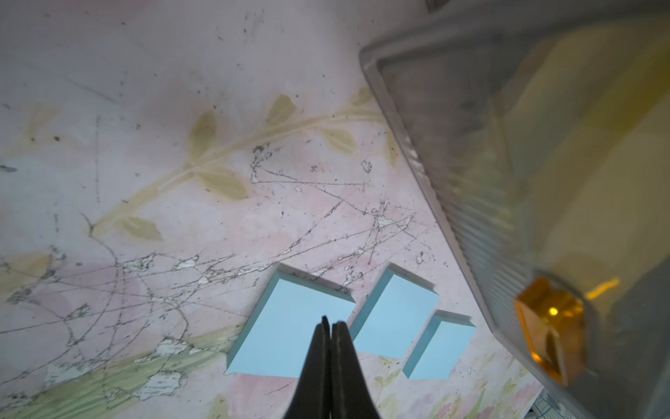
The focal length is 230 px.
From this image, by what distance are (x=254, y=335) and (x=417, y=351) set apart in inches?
7.85

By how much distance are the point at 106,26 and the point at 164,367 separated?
0.189m

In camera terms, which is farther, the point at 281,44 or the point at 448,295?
the point at 448,295

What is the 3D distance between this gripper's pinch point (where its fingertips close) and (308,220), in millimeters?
86

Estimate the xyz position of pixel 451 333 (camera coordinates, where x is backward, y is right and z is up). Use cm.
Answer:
(-27.8, 14.3, -14.3)

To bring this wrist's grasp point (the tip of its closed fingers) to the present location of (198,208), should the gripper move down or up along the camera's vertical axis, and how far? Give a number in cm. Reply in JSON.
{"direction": "up", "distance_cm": 4.8}

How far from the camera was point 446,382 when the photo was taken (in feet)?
1.095

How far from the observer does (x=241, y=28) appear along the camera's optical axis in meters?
0.121

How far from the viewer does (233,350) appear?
0.576 feet

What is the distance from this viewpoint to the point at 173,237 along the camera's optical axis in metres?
0.139

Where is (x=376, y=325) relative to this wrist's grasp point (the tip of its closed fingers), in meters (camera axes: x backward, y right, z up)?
(-0.126, 0.043, -0.056)

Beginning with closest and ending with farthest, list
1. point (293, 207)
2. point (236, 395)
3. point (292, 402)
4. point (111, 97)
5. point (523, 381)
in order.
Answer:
point (292, 402) → point (111, 97) → point (293, 207) → point (236, 395) → point (523, 381)

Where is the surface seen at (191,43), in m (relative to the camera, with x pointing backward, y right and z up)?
(-0.116, -0.068, 0.074)

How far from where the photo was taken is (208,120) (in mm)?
128

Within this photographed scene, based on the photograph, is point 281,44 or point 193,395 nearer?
point 281,44

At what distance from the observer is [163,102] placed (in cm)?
11.8

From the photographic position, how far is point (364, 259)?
20.4 cm

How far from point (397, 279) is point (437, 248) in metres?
0.056

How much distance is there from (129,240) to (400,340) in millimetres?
244

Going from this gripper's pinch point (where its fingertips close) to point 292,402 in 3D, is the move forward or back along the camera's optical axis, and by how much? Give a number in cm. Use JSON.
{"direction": "back", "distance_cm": 3.5}

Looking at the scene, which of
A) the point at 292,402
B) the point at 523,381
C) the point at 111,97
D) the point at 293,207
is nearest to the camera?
the point at 292,402

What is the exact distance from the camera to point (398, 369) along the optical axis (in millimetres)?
277

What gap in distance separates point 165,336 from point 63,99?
0.137 meters

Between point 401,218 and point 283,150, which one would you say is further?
point 401,218

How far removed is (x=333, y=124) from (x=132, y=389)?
0.214 metres

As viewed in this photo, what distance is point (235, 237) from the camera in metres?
0.154

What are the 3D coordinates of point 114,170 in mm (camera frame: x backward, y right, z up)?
(-119, -109, 16)
